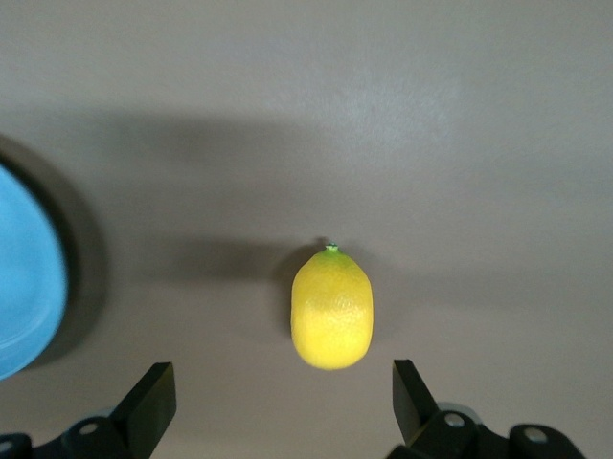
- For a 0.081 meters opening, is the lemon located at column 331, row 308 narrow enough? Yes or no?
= yes
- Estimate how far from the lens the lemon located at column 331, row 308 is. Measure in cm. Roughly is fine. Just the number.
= 24
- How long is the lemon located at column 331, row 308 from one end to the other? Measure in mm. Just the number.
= 88
